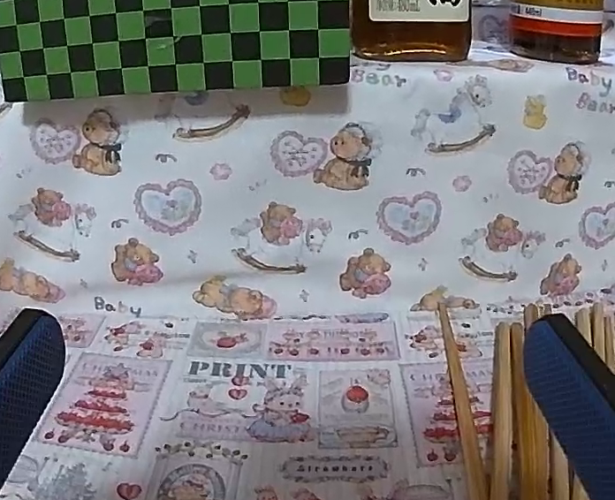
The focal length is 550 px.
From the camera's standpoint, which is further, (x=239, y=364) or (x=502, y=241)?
(x=502, y=241)

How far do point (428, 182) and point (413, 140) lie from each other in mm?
26

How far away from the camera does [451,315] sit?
0.319m

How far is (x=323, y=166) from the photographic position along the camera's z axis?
0.280m

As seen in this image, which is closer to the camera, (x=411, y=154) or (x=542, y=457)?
(x=542, y=457)

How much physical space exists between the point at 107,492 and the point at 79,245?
0.480 feet

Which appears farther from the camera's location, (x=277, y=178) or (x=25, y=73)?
(x=277, y=178)

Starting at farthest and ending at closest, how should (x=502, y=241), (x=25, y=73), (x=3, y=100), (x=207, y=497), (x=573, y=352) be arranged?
(x=502, y=241)
(x=3, y=100)
(x=25, y=73)
(x=207, y=497)
(x=573, y=352)

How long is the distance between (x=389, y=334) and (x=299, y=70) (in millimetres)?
157

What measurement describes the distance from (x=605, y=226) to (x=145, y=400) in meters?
0.287

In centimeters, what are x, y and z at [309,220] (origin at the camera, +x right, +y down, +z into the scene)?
(0.1, -1.6, 29.5)

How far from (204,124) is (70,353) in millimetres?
151

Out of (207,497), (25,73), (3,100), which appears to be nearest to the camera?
(207,497)

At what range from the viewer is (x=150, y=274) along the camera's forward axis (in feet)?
0.992

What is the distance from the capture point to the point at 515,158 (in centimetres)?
28.2

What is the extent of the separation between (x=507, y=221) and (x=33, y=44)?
272 millimetres

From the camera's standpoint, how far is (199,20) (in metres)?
0.220

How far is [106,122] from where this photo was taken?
0.857 ft

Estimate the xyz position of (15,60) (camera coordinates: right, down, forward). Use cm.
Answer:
(-14.1, -8.7, 22.2)

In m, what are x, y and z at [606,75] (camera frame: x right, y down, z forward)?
(0.173, -0.093, 0.265)

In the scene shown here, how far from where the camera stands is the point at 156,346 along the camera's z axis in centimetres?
29.8

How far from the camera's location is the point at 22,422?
8.7 cm

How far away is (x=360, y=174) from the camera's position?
0.283 meters
